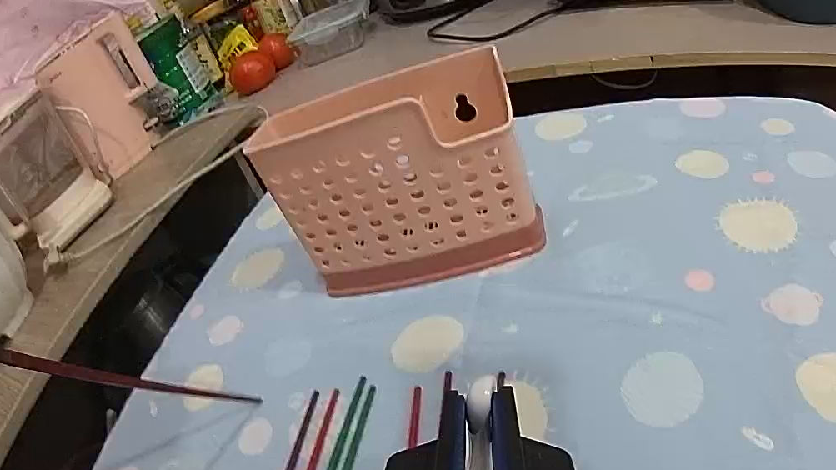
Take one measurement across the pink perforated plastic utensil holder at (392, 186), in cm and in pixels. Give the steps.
Physical span ≈ 16.0 cm
Edge pixels: (365, 81), (425, 282)
Span in the image = √((425 − 365)² + (282 − 81)²) = 210 px
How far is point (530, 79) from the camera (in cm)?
58.6
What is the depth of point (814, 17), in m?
0.53
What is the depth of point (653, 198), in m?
0.40
